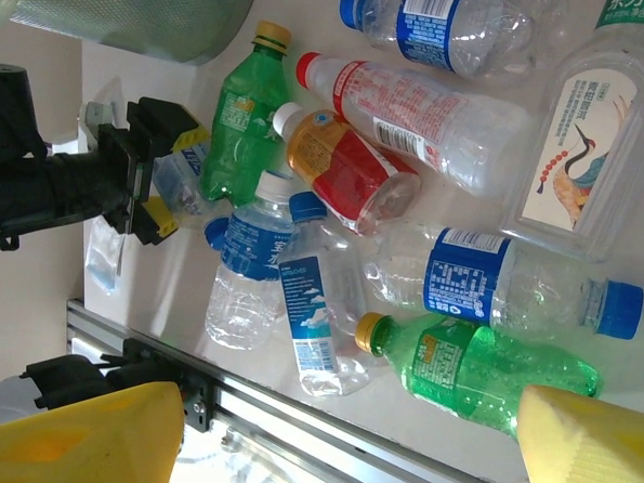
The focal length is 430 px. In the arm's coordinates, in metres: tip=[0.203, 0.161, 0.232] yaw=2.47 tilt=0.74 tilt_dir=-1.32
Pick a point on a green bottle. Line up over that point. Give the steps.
Green bottle: at (246, 144)
Where the gripper would land: (532, 303)
Error right in the image ≈ -0.240 m
Error up in the image ≈ 0.115 m
Image right, in the arm's axes = (cos(yaw), sin(yaw)) = (cos(2.47), sin(2.47)) = (-0.783, 0.622)
Image up, in the arm's axes = (-sin(yaw), cos(yaw)) = (-0.622, -0.783)
Move = error right · image right + error up · image up = -0.240 · (-0.783, 0.622) + 0.115 · (-0.622, -0.783) = (0.116, -0.239) m
Target = tip + move = (0.203, 0.161) + (0.116, -0.239) = (0.319, -0.078) m
Distance to move = √(0.116² + (-0.239)²) = 0.266 m
Lined up to begin with (within 0.02 m)? 0.266 ≥ 0.02, so no
